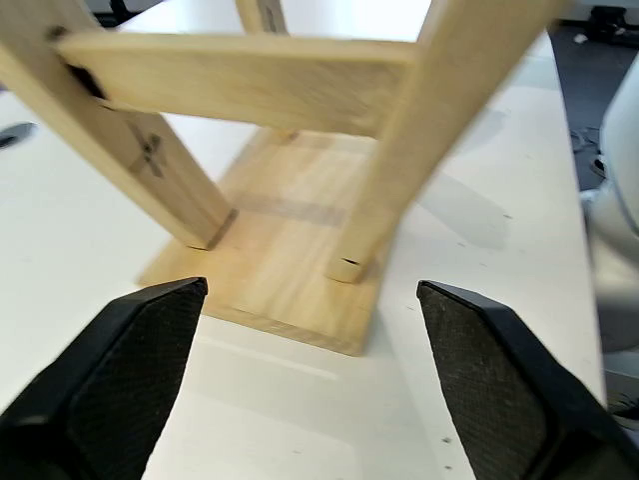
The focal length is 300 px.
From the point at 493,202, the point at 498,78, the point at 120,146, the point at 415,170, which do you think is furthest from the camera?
the point at 493,202

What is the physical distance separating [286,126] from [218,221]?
114mm

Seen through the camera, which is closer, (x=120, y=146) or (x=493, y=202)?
(x=120, y=146)

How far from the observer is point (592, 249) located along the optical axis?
206 millimetres

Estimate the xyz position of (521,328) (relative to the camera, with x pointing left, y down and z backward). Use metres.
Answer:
(-0.042, 0.014, -0.063)

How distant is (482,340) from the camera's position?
0.065m

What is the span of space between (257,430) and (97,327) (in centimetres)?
11.5

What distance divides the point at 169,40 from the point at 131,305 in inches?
3.08

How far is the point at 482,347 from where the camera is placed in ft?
0.213

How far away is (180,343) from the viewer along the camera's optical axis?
8.3cm

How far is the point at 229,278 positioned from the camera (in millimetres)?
187

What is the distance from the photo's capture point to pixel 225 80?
0.093 metres

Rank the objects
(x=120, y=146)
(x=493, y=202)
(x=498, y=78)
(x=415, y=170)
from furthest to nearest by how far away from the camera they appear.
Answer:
(x=493, y=202) > (x=120, y=146) > (x=415, y=170) > (x=498, y=78)

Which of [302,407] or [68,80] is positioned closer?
[68,80]

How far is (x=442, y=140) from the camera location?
76 mm

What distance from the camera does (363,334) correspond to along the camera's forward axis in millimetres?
157

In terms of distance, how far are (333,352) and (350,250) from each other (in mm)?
65

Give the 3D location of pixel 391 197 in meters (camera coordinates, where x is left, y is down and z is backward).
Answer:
(-0.024, -0.021, -0.100)

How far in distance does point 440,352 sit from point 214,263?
5.92 inches

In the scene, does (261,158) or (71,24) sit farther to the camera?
(261,158)

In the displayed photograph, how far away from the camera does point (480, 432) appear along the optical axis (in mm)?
65

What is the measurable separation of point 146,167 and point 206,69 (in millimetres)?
71

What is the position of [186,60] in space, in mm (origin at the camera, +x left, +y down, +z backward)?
(40, -60, -91)
